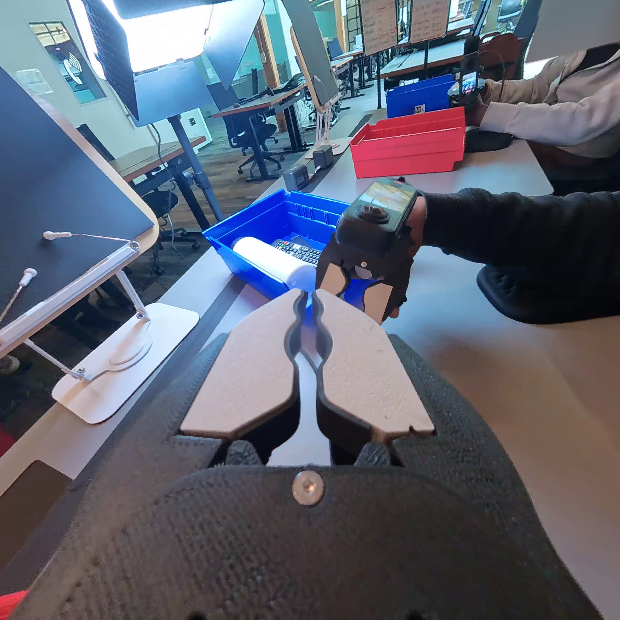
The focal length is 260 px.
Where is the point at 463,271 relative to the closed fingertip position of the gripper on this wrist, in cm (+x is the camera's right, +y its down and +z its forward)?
(25.4, -5.4, 28.6)

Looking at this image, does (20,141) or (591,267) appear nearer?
(591,267)

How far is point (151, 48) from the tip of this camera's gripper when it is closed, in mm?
604

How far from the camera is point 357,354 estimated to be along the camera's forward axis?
0.086m

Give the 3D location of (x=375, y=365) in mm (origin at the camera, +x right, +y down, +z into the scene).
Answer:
(21, 17, 82)

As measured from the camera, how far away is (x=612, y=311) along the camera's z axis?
1.040ft

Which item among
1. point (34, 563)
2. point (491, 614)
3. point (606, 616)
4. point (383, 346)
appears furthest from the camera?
point (34, 563)

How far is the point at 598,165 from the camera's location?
0.769 meters

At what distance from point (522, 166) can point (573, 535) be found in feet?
2.452

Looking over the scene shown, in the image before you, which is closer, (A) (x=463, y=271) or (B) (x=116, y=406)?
(B) (x=116, y=406)

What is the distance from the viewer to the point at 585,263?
0.971 ft

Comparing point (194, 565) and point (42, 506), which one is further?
point (42, 506)

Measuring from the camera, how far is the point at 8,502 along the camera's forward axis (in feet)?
1.053

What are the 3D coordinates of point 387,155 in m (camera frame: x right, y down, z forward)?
(0.216, -0.426, 0.719)

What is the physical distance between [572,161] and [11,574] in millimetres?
1405

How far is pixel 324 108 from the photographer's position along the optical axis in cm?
92.4

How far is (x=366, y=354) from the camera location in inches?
3.41

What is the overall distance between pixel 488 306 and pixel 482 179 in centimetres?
43.7

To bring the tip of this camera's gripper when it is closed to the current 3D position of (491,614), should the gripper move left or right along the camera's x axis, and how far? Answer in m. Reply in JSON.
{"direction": "right", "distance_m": 0.026}

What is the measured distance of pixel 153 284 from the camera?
205.2 cm

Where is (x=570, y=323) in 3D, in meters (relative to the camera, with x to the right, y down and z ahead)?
(0.326, 0.017, 0.326)

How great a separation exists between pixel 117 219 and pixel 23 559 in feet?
1.360

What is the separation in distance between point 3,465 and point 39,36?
5.458 metres

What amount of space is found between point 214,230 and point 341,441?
0.539 meters

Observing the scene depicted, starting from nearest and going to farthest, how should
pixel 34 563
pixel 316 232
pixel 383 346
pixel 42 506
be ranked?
pixel 383 346, pixel 34 563, pixel 42 506, pixel 316 232

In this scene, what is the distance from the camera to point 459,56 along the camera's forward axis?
190.4 centimetres

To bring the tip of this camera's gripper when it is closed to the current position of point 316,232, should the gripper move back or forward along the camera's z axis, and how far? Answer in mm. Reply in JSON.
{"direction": "forward", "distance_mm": 434}
